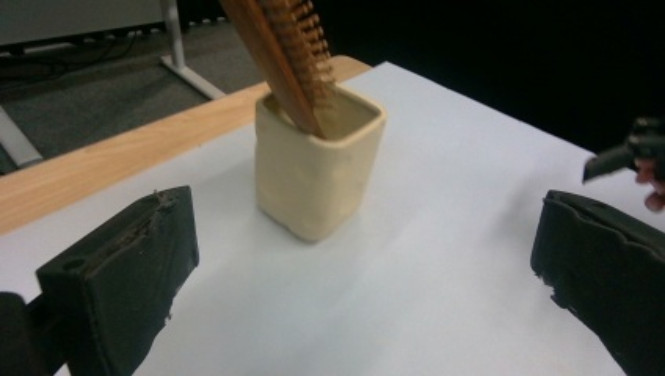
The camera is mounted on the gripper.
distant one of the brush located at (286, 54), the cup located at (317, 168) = cup
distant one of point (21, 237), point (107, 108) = point (107, 108)
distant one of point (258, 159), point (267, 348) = point (258, 159)
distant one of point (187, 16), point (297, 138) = point (187, 16)
